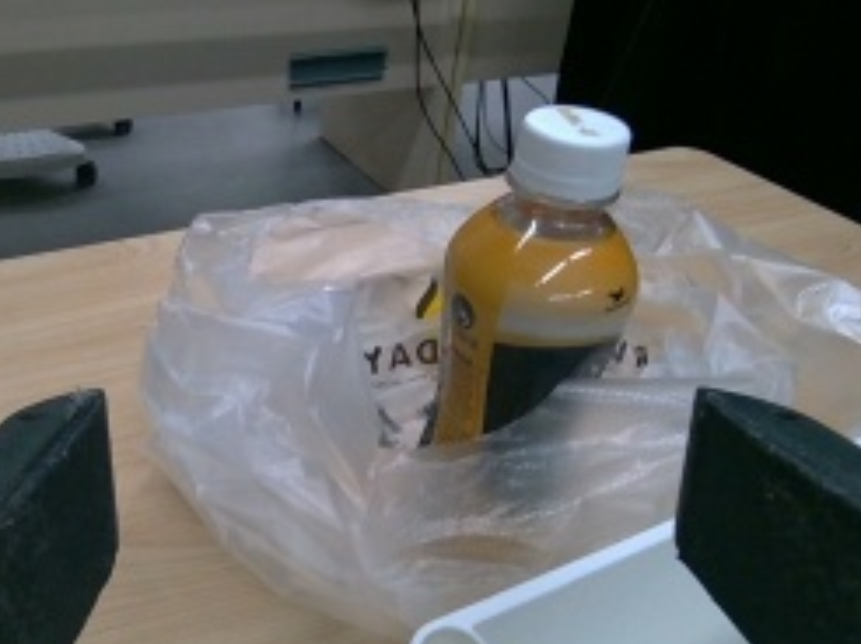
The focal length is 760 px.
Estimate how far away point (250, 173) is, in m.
1.972
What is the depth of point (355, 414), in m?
0.274
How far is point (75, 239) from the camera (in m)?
1.668
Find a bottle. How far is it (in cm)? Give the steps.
Position in the image: (544, 267)
Opposite edges: (446, 270), (635, 284)
Apparent span = sqrt((635 - 446)^2 + (284 - 270)^2) = 190 px
Real span: about 5.4 cm
Distance = focal length * real span / apparent span = 760 * 5.4 / 190 = 21.6 cm
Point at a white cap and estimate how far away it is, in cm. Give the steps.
Position in the image: (568, 162)
Opposite edges: (520, 144), (624, 163)
Apparent span = sqrt((624 - 520)^2 + (163 - 144)^2) = 106 px
Real span: about 2.8 cm
Distance = focal length * real span / apparent span = 760 * 2.8 / 106 = 20.1 cm
